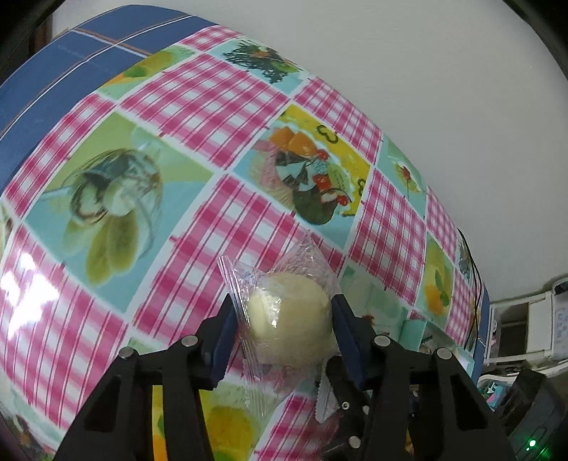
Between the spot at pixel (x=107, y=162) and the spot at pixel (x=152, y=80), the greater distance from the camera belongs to the spot at pixel (x=152, y=80).
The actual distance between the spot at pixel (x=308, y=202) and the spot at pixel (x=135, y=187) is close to 13.2 cm.
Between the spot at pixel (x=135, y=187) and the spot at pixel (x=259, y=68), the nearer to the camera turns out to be the spot at pixel (x=135, y=187).
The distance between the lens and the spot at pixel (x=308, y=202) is 17.9 cm.
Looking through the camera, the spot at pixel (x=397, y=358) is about 6.0 cm away.
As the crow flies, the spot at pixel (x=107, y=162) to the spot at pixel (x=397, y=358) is 19.9 cm.
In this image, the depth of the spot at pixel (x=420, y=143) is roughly 27.3 cm.
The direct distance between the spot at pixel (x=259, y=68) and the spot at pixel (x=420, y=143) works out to 25.2 cm.
